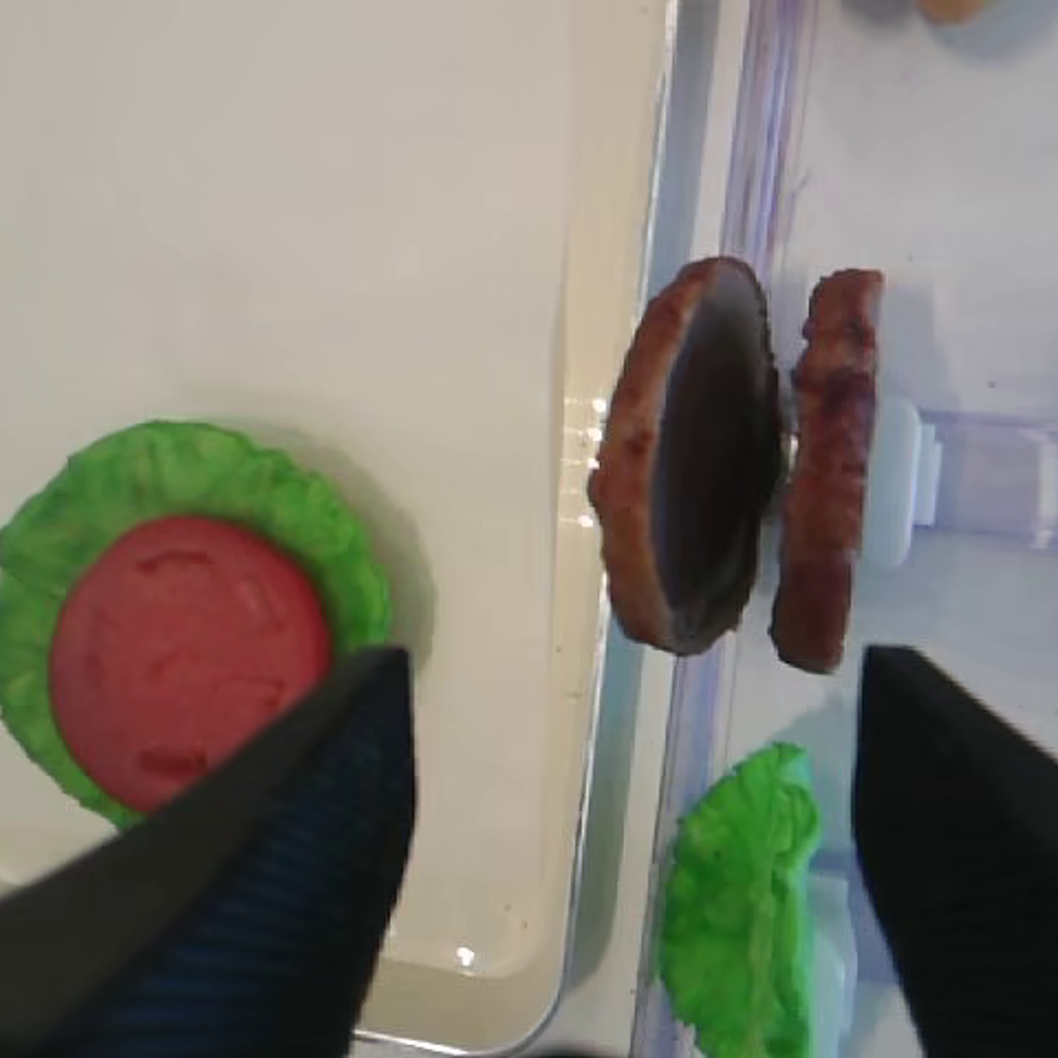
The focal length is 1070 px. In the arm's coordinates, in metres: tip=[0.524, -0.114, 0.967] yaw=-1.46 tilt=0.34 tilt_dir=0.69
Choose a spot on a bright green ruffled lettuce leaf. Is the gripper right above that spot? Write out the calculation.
Bright green ruffled lettuce leaf: at (735, 931)
Where the gripper would land: (737, 545)
Gap right in the image: about -0.001 m
Gap up in the image: about -0.112 m
Image right, in the arm's axes = (cos(yaw), sin(yaw)) = (cos(-1.46), sin(-1.46)) = (0.111, -0.994)
Image up, in the arm's axes = (-sin(yaw), cos(yaw)) = (0.994, 0.111)
Move = gap right * image right + gap up * image up = -0.001 * (0.111, -0.994) + (-0.112) * (0.994, 0.111) = (-0.111, -0.011) m
Goal = tip + move = (0.524, -0.114) + (-0.111, -0.011) = (0.413, -0.125) m
Length of the move = sqrt((-0.111)^2 + (-0.011)^2) = 0.112 m
Lined up (within 0.02 m)? 0.112 >= 0.02, so no
